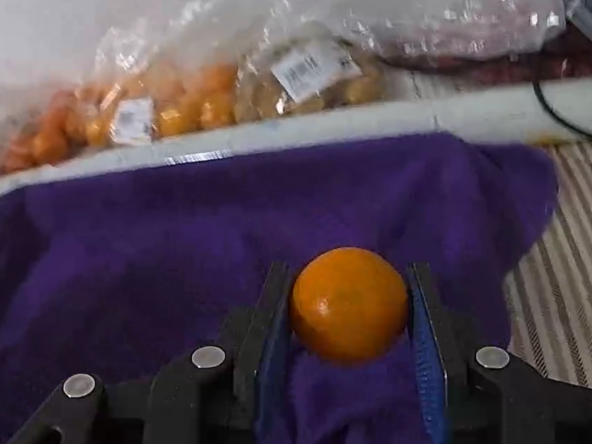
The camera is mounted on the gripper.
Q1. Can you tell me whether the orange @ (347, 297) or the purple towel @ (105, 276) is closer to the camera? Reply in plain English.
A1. The orange, it seems.

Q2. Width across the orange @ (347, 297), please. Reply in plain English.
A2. I'd say 29 mm.

